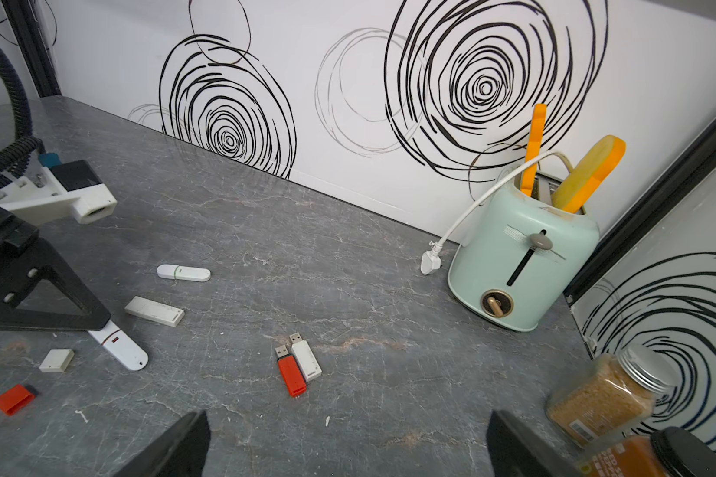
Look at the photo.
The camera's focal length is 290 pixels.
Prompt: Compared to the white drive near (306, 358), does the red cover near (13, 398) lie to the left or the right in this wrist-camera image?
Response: left

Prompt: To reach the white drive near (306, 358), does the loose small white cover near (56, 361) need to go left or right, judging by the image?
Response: right

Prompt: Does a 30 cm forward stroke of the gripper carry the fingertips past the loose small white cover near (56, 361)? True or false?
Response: True

